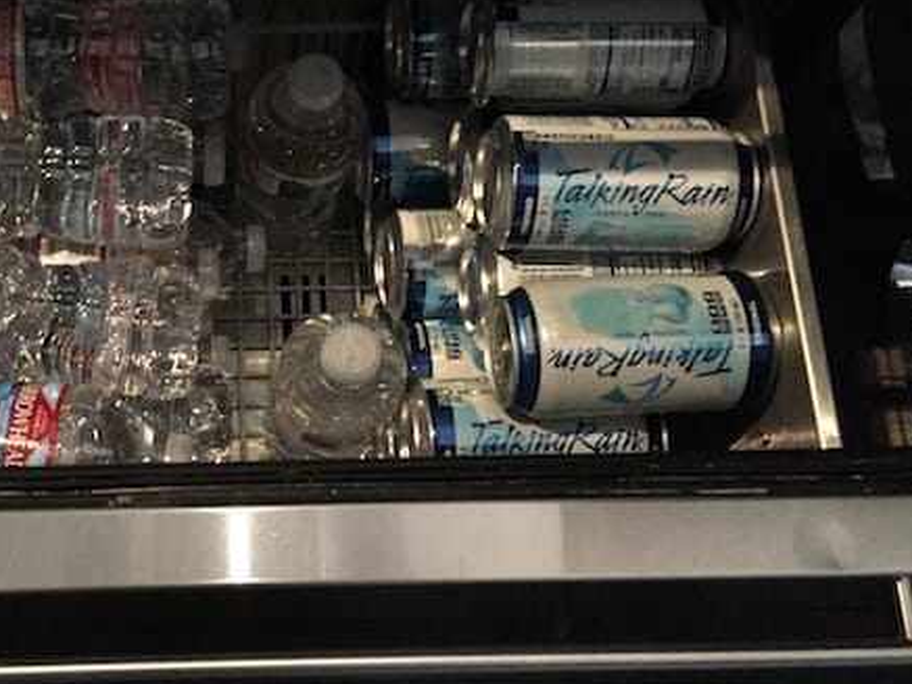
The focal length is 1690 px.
Q: Work out how far the talkingrain can at x=631, y=345 is from the can lid at x=476, y=44. Report lengths in cm. Format: JSON
A: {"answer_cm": 15.9}
Q: Give the depth of the spot at x=643, y=292 relative to the camera. Report lengths in cm. Format: JSON
A: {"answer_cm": 70.3}
Q: Taking 100 centimetres as the threshold, is the can lid at x=476, y=44 beyond it from the camera? Format: JSON
A: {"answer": false}
Q: How far back from the lens is the talkingrain can at x=631, y=345? Report lengths in cm. Format: JSON
A: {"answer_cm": 69.4}
